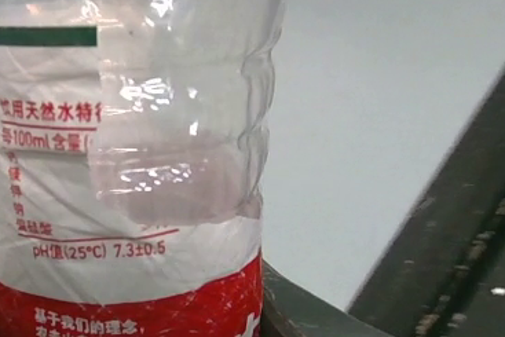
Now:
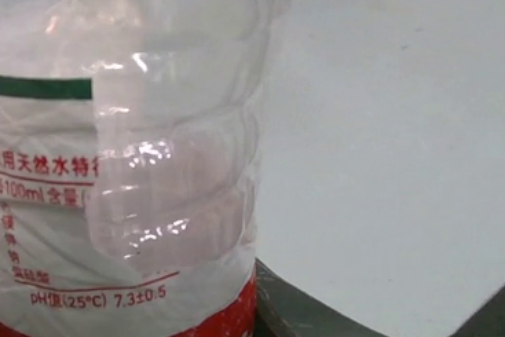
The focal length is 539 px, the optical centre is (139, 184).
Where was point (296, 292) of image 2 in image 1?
on the gripper
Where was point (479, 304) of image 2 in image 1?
[365, 279]
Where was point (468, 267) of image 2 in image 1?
[349, 245]
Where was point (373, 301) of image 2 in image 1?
hidden
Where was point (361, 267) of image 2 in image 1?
hidden
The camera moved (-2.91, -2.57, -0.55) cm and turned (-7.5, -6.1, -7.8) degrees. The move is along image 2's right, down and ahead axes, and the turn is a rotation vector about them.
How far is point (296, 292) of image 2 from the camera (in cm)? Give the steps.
Same point in image 1: it moves with the camera, so can't triangulate
Estimated depth ≈ 10.2 cm
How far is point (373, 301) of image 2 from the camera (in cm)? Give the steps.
Same point in image 1: hidden, so can't triangulate
Estimated depth ≈ 23.8 cm
